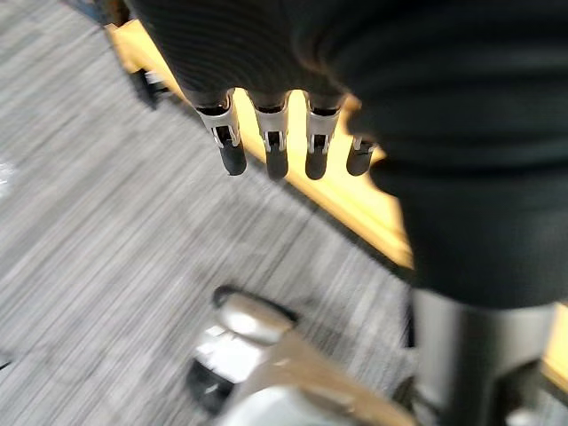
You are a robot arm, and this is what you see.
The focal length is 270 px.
Compare the depth of the surface at (67,231) and the surface at (309,112); which is closer to the camera?
A) the surface at (309,112)
B) the surface at (67,231)
Answer: A)
The surface at (493,321) closer than the surface at (264,180)?
A) No
B) Yes
Answer: B)
Need depth of the surface at (202,92) from the camera.
A) 14cm
B) 9cm
Answer: B)
